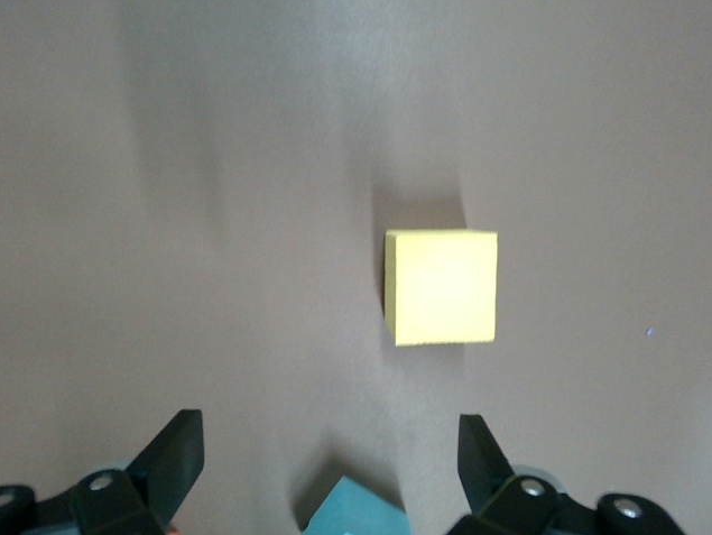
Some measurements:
Query: What is the direct line distance between the yellow block at (442,286) and pixel (109,164)? Reply in plain English.
Result: 23.3cm or so.
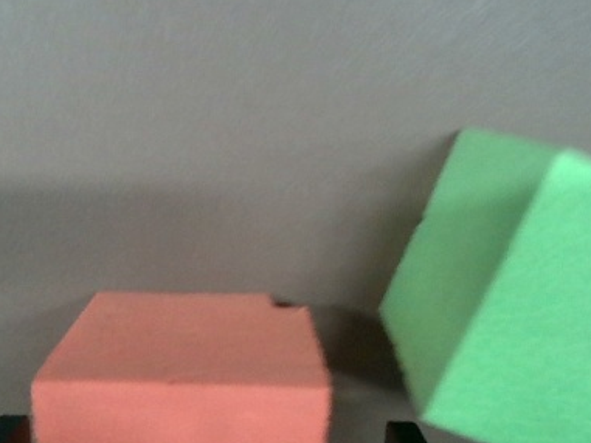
Query: What is the direct line distance between the orange block at (185,423) and pixel (82,267)? Reply in plain English.
Result: 7.3cm or so.
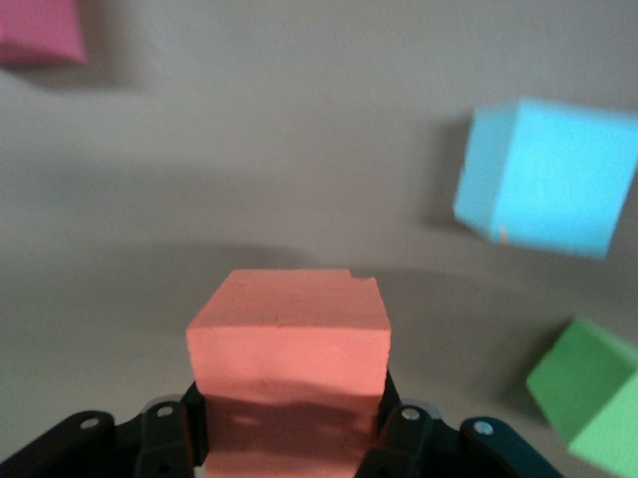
Query: What is the direct line distance between pixel (335,340) and the orange block at (289,344)? Reply in plain English.
Result: 1.3cm or so.
